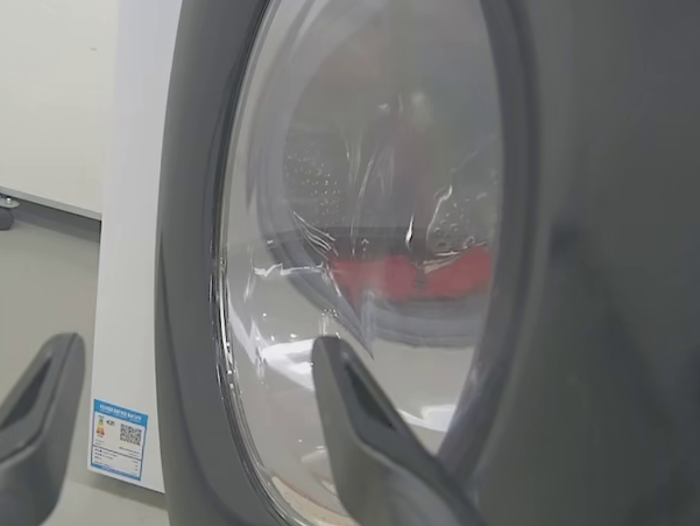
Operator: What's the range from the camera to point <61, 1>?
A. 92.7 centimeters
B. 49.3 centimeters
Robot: A
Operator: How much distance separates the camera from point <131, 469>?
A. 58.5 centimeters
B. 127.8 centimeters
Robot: A
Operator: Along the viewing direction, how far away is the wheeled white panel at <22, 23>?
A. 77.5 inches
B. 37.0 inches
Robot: B
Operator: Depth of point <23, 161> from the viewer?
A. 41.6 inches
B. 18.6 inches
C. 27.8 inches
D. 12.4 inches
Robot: A
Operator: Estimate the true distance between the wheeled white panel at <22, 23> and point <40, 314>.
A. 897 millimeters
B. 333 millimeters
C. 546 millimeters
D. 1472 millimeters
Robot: C
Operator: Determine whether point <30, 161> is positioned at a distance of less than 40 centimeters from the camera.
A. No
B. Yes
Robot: A
